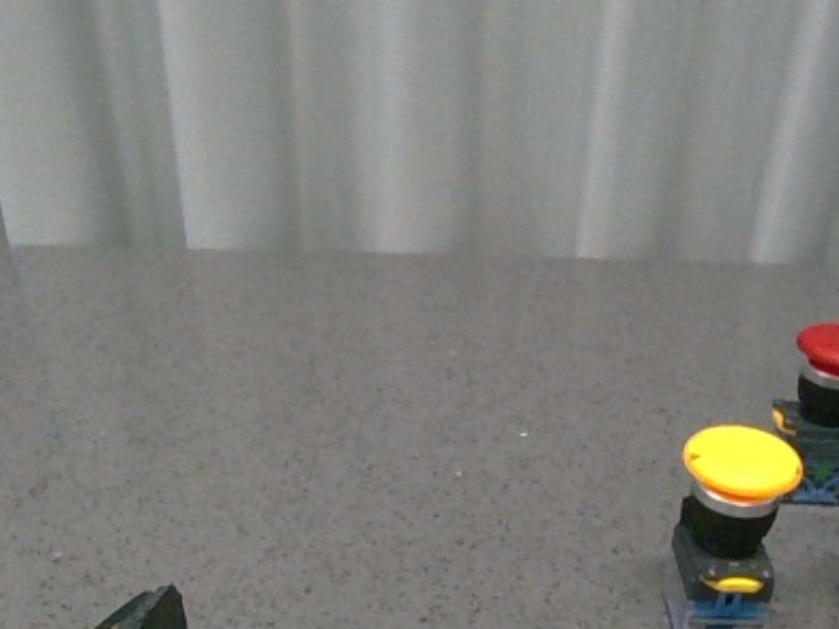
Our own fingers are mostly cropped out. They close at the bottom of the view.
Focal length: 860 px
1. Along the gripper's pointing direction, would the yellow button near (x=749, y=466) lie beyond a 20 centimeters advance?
No
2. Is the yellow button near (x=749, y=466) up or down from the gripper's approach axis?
Down
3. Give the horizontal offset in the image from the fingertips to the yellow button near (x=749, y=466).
Right 8.9 centimeters
